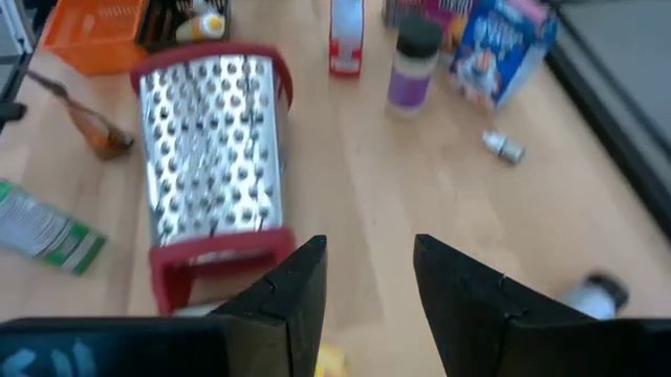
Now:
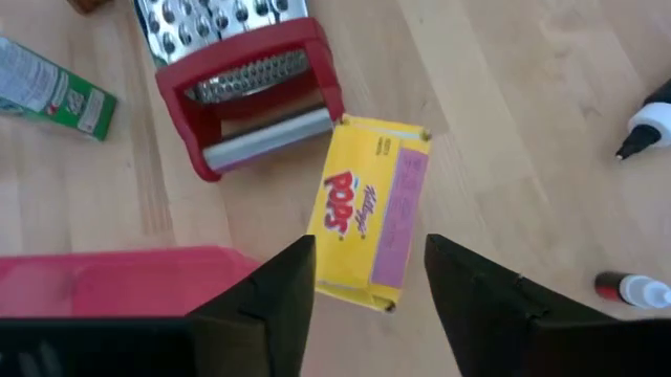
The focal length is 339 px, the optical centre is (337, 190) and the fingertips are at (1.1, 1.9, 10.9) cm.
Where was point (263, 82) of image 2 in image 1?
[237, 257]
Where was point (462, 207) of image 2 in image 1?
out of view
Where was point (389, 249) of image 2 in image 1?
out of view
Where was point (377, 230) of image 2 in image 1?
out of view
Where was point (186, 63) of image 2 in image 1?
[176, 248]
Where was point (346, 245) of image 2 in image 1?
out of view
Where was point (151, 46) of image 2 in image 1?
[152, 226]
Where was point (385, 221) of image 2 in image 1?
out of view
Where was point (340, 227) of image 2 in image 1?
out of view
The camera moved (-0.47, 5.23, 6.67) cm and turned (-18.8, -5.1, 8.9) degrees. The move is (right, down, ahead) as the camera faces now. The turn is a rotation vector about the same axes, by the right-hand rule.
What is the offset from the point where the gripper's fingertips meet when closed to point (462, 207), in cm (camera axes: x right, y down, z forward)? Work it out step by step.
In image 1: out of view, so can't triangulate
Depth ≈ 25.1 cm
Right of the camera = (x − centre x) × depth / focal length = (462 − 337) × 25.1 / 339 = 9.3 cm
Down from the camera = (y − centre y) × depth / focal length = (207 − 190) × 25.1 / 339 = 1.3 cm
From the fingertips = (right, down, depth) − fingertips = (9.3, 1.3, 25.1) − (1.1, 1.9, 10.9) = (8.2, -0.6, 14.2) cm
If I closed now, would that point be between the fingertips? no
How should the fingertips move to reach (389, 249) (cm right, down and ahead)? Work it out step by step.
In image 1: out of view, so can't triangulate
Depth ≈ 13.4 cm
Right of the camera = (x − centre x) × depth / focal length = (389 − 337) × 13.4 / 339 = 2.1 cm
Down from the camera = (y − centre y) × depth / focal length = (249 − 190) × 13.4 / 339 = 2.3 cm
From the fingertips = (right, down, depth) − fingertips = (2.1, 2.3, 13.4) − (1.1, 1.9, 10.9) = (1.0, 0.4, 2.5) cm
If I closed now, would that point be between the fingertips? no
